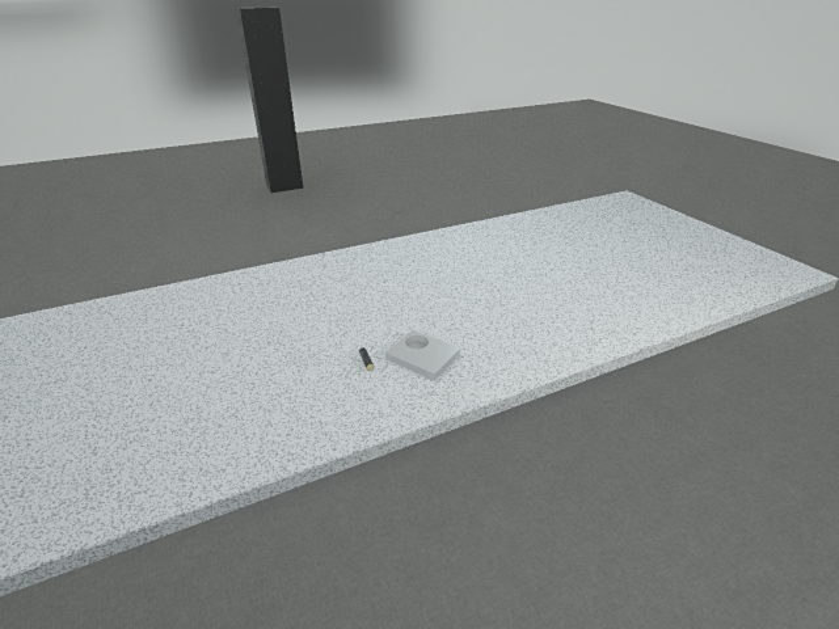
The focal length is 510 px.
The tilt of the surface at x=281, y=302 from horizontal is 0°.
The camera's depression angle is 33°.
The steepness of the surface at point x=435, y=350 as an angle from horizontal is 1°.
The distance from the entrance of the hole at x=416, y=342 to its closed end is 0.013 meters.
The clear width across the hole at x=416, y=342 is 0.042 meters.
